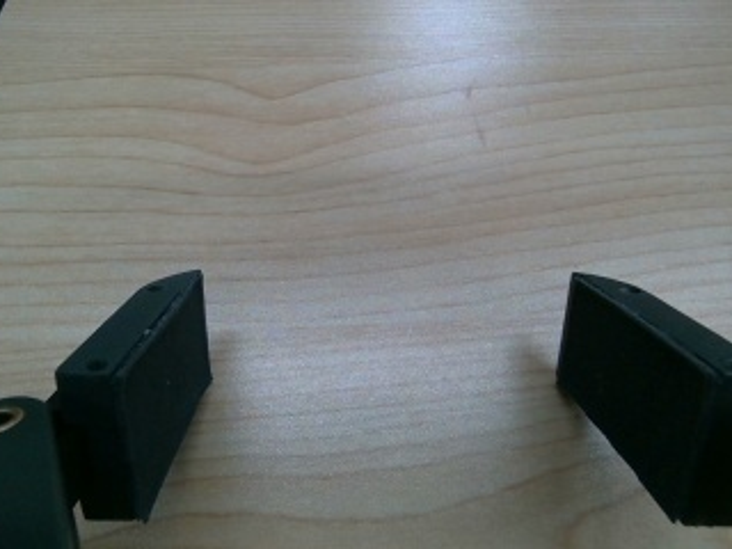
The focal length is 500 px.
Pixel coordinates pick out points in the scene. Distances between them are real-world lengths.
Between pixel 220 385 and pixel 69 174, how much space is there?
0.238 feet

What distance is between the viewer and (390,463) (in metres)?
0.095

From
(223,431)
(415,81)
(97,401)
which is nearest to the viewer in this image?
(97,401)

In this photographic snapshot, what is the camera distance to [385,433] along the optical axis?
3.85 inches

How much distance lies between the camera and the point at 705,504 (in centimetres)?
6.6

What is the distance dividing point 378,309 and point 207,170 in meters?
0.059

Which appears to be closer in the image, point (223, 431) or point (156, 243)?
point (223, 431)

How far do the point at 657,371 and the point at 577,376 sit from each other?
21 millimetres

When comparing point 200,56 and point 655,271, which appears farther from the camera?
point 200,56

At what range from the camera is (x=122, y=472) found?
0.062 m

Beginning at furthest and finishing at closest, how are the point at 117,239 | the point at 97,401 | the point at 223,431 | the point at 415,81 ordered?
the point at 415,81 > the point at 117,239 > the point at 223,431 > the point at 97,401

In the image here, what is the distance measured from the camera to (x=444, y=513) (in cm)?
9.1

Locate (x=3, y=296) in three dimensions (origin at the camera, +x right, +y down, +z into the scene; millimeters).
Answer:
(-82, 5, 107)

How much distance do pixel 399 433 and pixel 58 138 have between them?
4.68 inches

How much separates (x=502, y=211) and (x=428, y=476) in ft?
0.218

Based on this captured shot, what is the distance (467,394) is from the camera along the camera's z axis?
10.3cm

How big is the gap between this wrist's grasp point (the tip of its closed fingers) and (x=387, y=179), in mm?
35

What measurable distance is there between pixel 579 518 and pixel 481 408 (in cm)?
2.5

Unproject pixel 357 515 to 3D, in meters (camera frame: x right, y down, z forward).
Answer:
(-0.002, 0.044, 0.090)

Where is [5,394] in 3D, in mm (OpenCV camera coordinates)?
(-74, 25, 97)

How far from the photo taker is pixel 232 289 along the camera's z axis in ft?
0.366

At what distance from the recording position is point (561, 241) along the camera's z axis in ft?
0.402

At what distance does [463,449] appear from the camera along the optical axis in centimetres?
9.7

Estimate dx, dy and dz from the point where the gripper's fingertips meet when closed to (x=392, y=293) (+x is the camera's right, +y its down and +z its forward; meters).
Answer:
(0.001, -0.002, 0.000)

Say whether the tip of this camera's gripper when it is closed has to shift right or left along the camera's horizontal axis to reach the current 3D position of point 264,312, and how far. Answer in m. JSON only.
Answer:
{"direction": "left", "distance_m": 0.027}

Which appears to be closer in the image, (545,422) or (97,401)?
(97,401)

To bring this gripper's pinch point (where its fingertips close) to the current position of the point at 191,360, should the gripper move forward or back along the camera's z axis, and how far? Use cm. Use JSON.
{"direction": "back", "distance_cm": 3.3}
